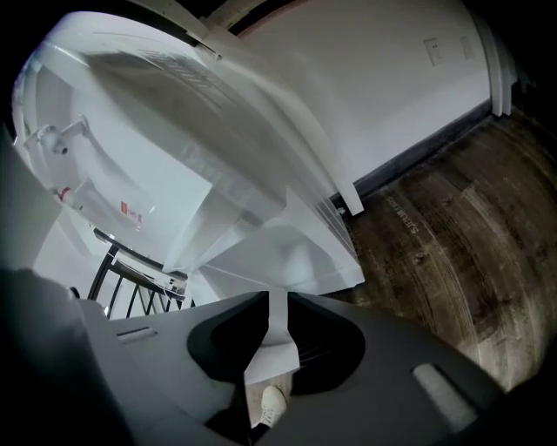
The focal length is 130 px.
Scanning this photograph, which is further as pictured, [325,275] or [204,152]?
[325,275]

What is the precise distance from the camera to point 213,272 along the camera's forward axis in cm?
30.3

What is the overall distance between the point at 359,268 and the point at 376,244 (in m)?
0.121

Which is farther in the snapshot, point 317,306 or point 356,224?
point 356,224

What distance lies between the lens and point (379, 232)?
1.265 ft

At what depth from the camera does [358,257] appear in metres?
0.402

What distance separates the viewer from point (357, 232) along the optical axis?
0.447 m

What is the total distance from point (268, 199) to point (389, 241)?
1.472 ft

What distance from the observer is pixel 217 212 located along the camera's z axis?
9.9 cm

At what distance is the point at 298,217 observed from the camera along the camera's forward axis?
0.170 m

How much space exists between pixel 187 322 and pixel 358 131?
50.3cm

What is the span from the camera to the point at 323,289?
15.30 inches

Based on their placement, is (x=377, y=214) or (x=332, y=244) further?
(x=377, y=214)

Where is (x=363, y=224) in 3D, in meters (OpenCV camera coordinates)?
(0.316, -0.004, 0.443)

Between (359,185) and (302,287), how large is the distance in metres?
0.431

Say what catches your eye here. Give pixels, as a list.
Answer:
- thin white door panel (279, 257)

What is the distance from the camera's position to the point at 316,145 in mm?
296

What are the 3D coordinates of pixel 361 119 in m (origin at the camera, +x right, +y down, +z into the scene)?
(0.237, -0.303, 0.278)
